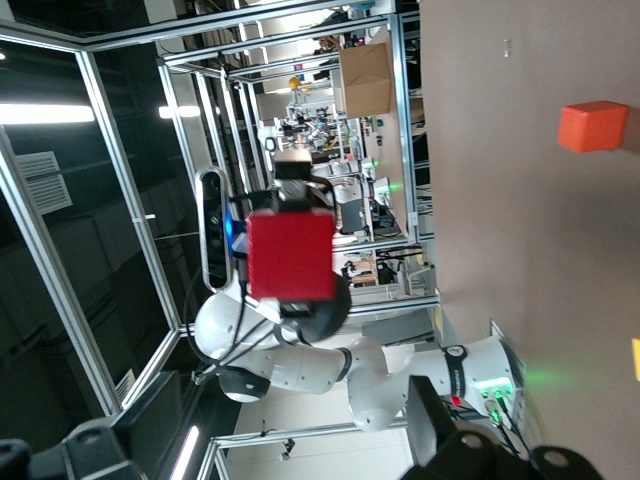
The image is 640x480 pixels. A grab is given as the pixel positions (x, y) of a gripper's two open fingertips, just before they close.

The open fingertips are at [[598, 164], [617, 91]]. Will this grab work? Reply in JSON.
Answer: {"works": true}

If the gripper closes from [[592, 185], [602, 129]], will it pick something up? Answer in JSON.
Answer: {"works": false, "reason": "finger_hits_object"}

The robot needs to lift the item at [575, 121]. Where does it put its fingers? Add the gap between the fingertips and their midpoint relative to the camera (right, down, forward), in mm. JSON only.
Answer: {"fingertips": [[591, 153], [601, 95]], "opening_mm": 71, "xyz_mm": [344, -146, 482]}

